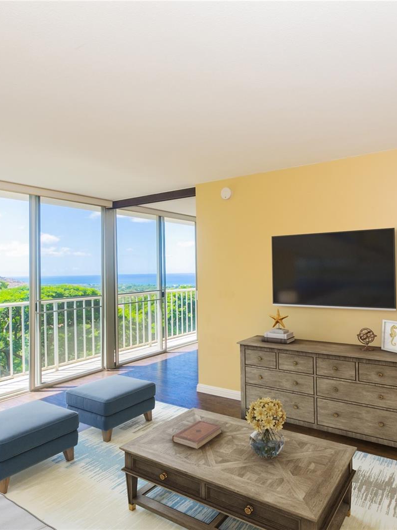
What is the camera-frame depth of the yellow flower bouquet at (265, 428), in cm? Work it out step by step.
Edges: (262, 397), (272, 458)
Real size across the view ≈ 33.5 cm
Apparent size = √((272 - 262)² + (458 - 397)²) = 62 px
Focal length ≈ 360 px
Depth = focal length · real size / apparent size = 360 · 33.5 / 62 = 194.5 cm
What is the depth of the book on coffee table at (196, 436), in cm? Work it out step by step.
Edges: (179, 444), (216, 424)
Real size across the view ≈ 25.8 cm
Apparent size = √((216 - 179)² + (444 - 424)²) = 42 px
Depth = focal length · real size / apparent size = 360 · 25.8 / 42 = 221.1 cm
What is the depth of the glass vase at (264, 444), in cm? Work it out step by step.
Edges: (249, 441), (284, 441)
Real size across the view ≈ 19.1 cm
Apparent size = 284 - 249 = 35 px
Depth = focal length · real size / apparent size = 360 · 19.1 / 35 = 196.5 cm
